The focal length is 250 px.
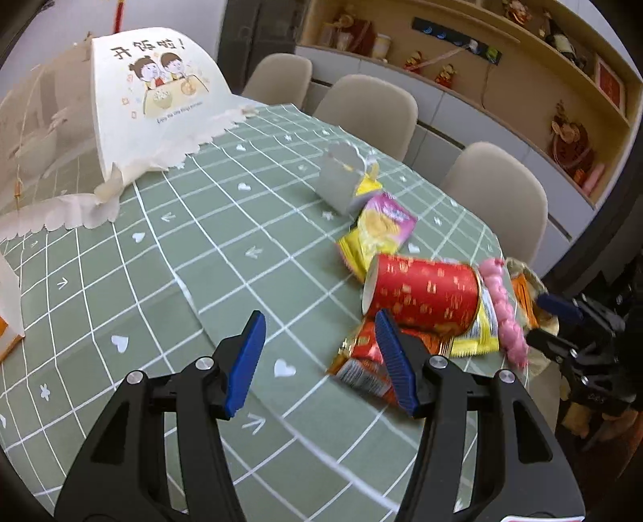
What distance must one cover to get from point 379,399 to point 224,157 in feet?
1.137

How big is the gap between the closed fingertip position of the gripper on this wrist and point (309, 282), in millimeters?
81

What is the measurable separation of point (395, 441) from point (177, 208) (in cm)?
29.3

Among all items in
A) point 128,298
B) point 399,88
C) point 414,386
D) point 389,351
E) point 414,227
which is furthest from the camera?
point 399,88

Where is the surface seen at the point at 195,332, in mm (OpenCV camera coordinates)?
(-88, 55, 155)

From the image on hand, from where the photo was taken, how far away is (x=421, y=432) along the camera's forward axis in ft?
0.455

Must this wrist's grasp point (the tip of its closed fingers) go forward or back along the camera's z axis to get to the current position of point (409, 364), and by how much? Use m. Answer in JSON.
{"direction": "back", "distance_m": 0.057}

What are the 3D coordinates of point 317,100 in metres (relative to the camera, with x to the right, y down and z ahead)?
(-0.007, -0.800, 1.088)

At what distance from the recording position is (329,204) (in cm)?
29.0

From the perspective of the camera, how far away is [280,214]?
0.259m

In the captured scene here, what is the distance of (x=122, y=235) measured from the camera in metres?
0.188

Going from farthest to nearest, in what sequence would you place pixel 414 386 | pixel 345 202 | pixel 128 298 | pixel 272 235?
1. pixel 345 202
2. pixel 272 235
3. pixel 128 298
4. pixel 414 386

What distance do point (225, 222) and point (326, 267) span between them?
0.111 meters

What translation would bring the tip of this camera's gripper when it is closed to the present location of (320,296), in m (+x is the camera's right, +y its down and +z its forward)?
(0.002, -0.001, 0.073)

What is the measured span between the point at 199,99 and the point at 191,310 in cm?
37.1

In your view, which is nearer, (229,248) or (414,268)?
(414,268)

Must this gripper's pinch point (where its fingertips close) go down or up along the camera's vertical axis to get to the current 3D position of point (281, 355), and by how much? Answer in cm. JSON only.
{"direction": "down", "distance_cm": 3.5}

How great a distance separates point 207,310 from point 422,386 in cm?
15.6

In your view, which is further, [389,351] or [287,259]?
[287,259]

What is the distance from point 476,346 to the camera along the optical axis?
0.620 feet

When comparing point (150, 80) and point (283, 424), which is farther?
point (150, 80)

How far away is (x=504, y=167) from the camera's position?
49.6 cm

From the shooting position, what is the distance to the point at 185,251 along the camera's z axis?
19.8 centimetres

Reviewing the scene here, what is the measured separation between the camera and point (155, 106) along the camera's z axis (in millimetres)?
244

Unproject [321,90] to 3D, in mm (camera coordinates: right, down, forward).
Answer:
(13, -843, 1052)

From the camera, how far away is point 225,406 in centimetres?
5.9

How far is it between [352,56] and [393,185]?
97.9 cm
